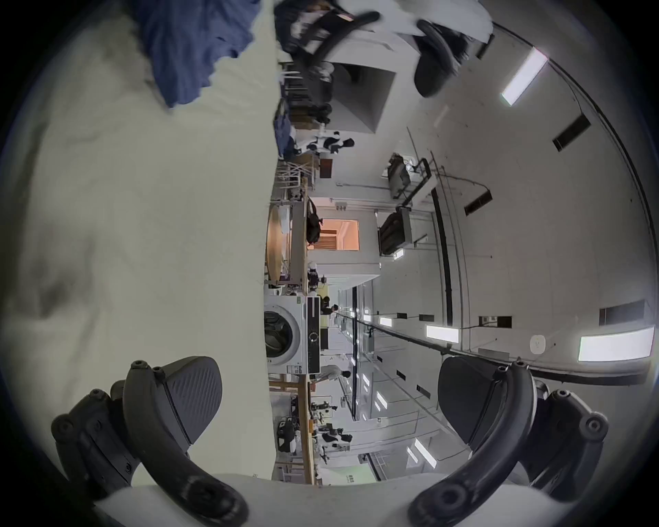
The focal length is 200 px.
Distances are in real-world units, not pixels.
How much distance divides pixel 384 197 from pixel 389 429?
7.99 m

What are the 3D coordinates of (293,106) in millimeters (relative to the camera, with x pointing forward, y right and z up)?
(3732, -871, 3875)

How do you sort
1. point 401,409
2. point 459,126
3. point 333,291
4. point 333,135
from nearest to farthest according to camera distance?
point 333,135, point 459,126, point 401,409, point 333,291

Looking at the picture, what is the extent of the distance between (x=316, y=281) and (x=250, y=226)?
2.23 metres

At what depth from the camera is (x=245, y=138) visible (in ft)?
1.56

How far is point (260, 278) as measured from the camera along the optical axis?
0.81 meters

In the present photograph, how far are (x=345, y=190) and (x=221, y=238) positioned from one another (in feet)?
20.58

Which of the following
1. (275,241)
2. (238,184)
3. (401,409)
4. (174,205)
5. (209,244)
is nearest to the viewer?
(174,205)

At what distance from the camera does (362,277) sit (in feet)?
23.42

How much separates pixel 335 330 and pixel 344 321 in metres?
0.59

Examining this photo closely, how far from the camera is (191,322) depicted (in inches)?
10.94

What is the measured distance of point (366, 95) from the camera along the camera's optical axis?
4.63 metres

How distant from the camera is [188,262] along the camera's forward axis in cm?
28.1

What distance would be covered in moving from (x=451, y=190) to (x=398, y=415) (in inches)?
318.86

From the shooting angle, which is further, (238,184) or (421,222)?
(421,222)

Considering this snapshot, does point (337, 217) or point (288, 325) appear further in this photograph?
point (337, 217)

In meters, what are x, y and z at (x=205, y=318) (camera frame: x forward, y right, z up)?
(0.331, -0.249, -0.111)

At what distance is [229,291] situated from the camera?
46.4cm

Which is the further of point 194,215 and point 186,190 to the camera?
point 194,215

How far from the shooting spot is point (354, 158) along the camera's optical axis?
207.74 inches

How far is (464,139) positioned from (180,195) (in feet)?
23.00

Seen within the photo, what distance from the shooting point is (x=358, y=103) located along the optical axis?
4.58 m

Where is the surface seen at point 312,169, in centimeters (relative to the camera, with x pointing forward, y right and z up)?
(454.7, -41.7, 237.9)
